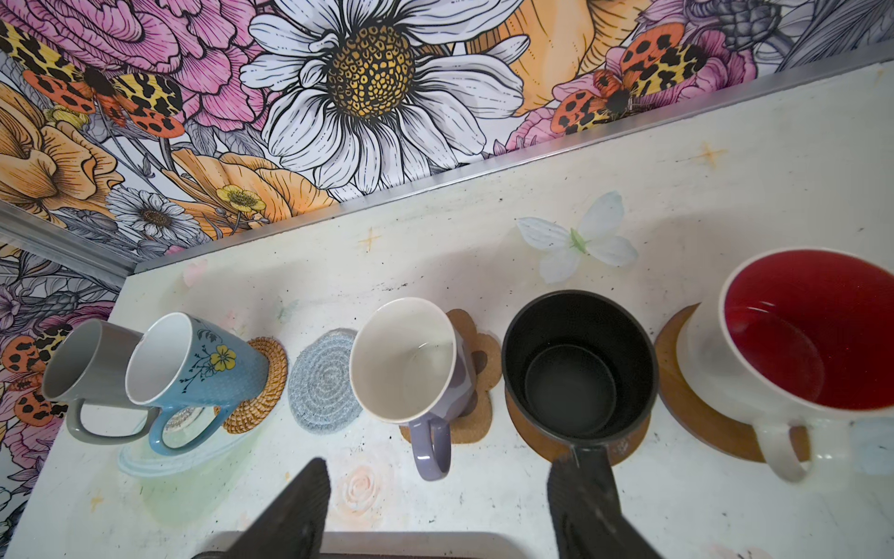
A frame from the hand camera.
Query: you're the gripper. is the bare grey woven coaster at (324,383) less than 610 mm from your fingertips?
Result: Yes.
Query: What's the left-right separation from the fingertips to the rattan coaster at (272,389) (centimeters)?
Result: Taken left-right from the claw, the rattan coaster at (272,389) is located 19.1 cm left.
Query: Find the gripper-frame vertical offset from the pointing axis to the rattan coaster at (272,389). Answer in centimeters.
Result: In the gripper frame, the vertical correction needed to align with the rattan coaster at (272,389) is 17.0 cm down.
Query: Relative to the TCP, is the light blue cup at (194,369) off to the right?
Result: No.
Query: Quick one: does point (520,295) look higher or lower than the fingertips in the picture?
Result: In the picture, point (520,295) appears higher than the fingertips.
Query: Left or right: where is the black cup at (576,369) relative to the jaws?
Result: In this image, the black cup at (576,369) sits on the gripper's right.
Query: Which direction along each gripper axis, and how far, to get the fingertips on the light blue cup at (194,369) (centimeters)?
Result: The TCP reaches the light blue cup at (194,369) after a tool-frame translation of 22.1 cm left, 9.8 cm down and 17.0 cm forward.
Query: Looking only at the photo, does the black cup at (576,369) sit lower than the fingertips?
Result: No.
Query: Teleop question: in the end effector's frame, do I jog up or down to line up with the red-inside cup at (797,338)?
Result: For pointing at the red-inside cup at (797,338), the required vertical shift in the gripper's own frame is down.
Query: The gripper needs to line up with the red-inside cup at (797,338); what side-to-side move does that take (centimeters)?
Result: The sideways correction needed to align the end effector with the red-inside cup at (797,338) is 24.8 cm right.
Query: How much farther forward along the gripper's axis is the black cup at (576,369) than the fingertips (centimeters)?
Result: The along-axis distance from the fingertips to the black cup at (576,369) works out to 14.3 cm.
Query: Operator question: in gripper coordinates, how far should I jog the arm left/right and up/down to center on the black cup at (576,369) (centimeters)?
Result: In the end effector's frame, pointing the fingers straight at the black cup at (576,369) calls for a shift of 11.7 cm right and 7.9 cm down.
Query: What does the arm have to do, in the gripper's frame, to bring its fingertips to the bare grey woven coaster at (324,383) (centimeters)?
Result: In the gripper frame, the offset from the fingertips to the bare grey woven coaster at (324,383) is 12.2 cm left, 15.0 cm down and 20.9 cm forward.
